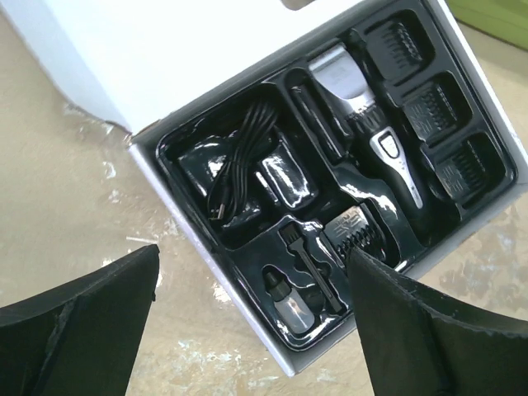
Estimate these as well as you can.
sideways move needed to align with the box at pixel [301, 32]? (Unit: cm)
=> With respect to the gripper tips, the lateral displacement of the box at pixel [301, 32] is 3.3 centimetres to the right.
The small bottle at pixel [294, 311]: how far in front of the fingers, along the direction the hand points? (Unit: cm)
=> The small bottle at pixel [294, 311] lies ahead of the gripper tips, along the gripper axis, by 2.0 centimetres.
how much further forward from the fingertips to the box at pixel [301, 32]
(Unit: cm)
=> The forward offset of the box at pixel [301, 32] from the gripper's fingertips along the gripper's pointing direction is 17.0 centimetres.
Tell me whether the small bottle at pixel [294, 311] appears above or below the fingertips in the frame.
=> In the frame, the small bottle at pixel [294, 311] is below the fingertips.
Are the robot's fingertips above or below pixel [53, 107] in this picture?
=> The robot's fingertips appear below pixel [53, 107] in the picture.
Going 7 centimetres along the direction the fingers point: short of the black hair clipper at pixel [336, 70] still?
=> yes
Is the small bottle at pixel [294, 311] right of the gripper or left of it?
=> Relative to the gripper, the small bottle at pixel [294, 311] is on the right.
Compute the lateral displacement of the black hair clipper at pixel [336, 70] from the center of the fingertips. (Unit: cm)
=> The horizontal offset in the image from the tool tip to the black hair clipper at pixel [336, 70] is 6.5 centimetres to the right.
